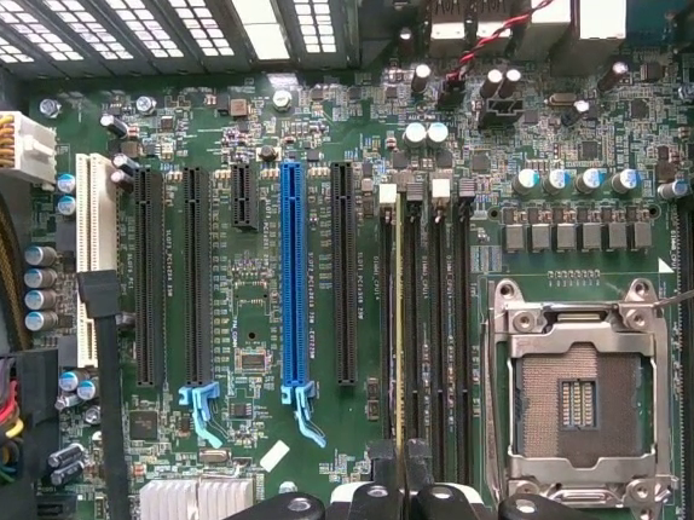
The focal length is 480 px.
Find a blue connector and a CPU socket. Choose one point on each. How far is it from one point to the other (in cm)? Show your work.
Blue connector: pixel (296, 386), depth ≈ 19.1 cm
CPU socket: pixel (580, 368), depth ≈ 19.6 cm
Gap across the image ≈ 11.7 cm
Depth gap = 19.6 - 19.1 = 0.5 cm
Total distance = √(gap across the image² + depth gap²) = √(11.7² + 0.5²) = 11.7 cm
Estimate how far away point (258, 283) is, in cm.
20.2
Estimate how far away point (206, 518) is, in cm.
19.2
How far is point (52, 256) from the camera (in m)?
0.200
